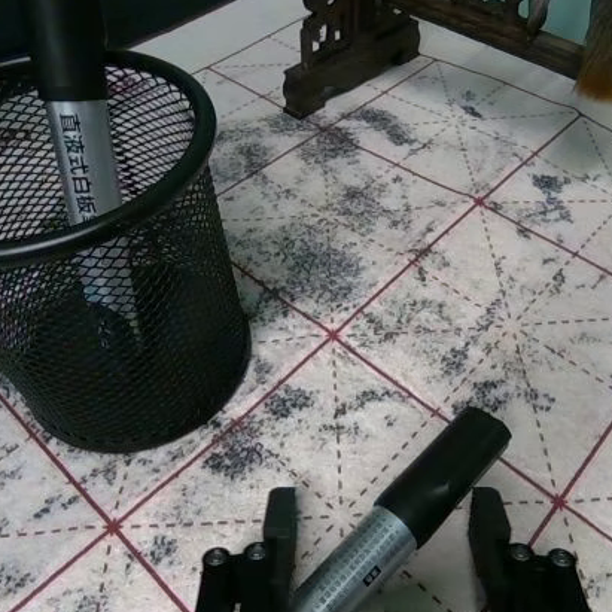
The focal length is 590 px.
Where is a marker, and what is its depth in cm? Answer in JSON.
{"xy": [425, 495], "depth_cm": 17.3}
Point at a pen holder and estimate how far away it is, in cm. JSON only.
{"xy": [127, 375], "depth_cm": 17.0}
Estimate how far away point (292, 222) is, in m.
0.27
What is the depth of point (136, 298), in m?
0.15
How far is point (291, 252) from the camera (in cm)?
25.7
